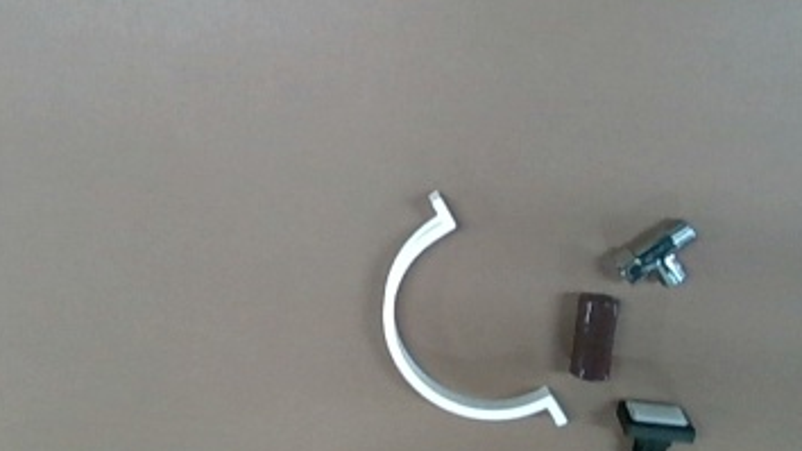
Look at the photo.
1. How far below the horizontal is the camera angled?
80°
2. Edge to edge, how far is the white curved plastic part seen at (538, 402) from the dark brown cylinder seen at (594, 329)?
2.2 centimeters
